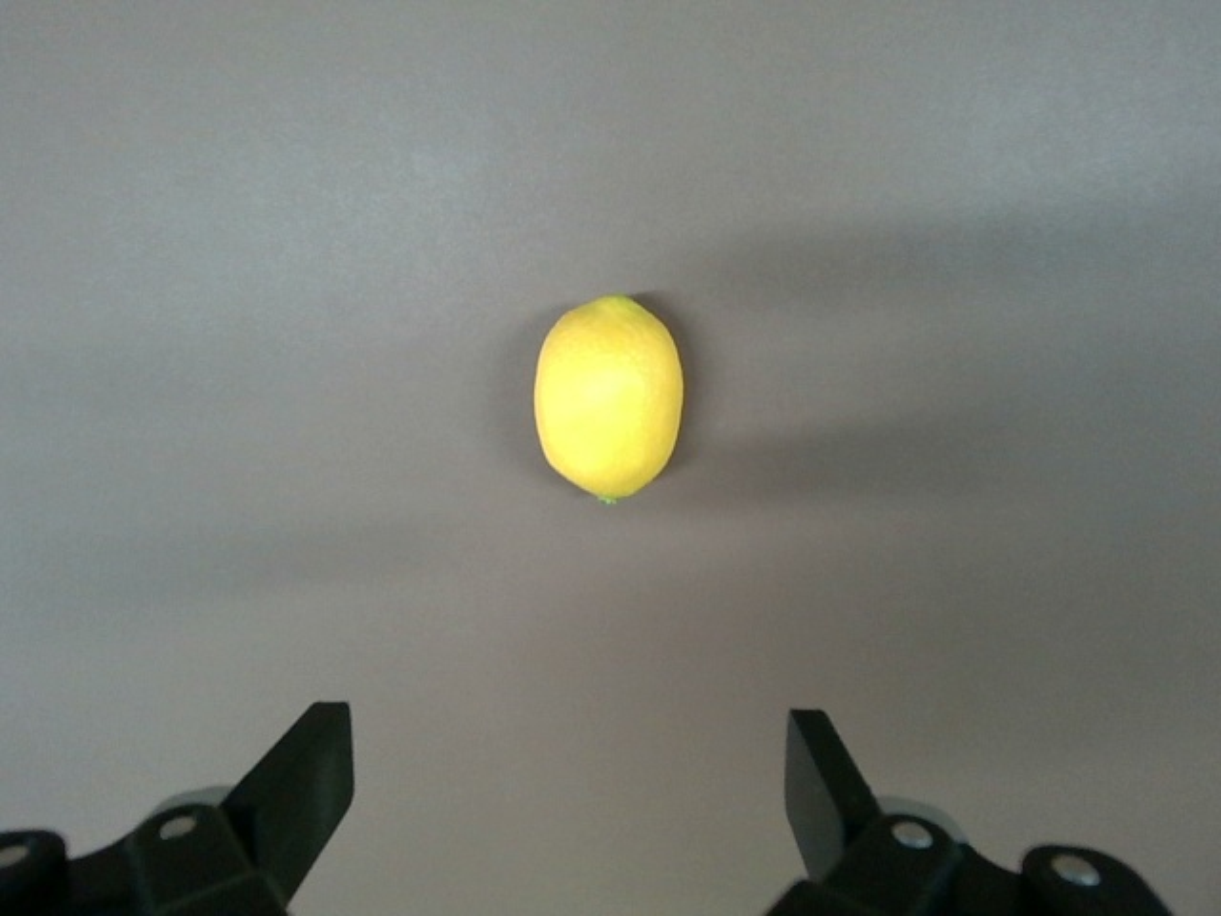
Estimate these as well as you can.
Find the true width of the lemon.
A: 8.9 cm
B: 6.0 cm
B
